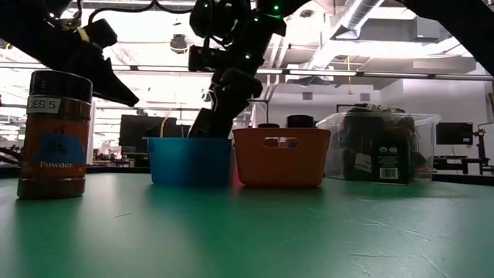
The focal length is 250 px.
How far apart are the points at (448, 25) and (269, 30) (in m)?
0.29
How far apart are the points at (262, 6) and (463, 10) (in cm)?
30.3
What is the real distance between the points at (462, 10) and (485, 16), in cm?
3.3
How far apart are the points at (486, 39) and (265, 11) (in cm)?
33.5
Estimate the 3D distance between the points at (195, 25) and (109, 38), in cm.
14.6
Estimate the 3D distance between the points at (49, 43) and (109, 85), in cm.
9.5
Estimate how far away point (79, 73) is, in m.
0.33
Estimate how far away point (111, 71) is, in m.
0.39
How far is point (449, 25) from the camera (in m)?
0.41
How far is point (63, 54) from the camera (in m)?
0.37
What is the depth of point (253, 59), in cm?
39.6
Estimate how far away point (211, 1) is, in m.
0.40
